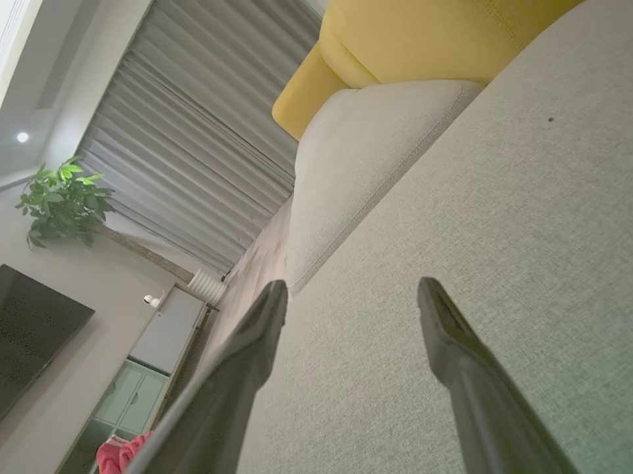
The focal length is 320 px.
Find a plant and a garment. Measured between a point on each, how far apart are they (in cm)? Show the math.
Plant: at (60, 203), depth ≈ 281.1 cm
Garment: at (120, 453), depth ≈ 51.7 cm
Offset across the image ≈ 234.6 cm
Depth offset = 281.1 - 51.7 = 229.4 cm
Distance = sqrt(offset across the image^2 + depth offset^2) = sqrt(234.6^2 + 229.4^2) = 328.1 cm
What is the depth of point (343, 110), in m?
1.366
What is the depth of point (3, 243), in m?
2.536
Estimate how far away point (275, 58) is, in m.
3.247
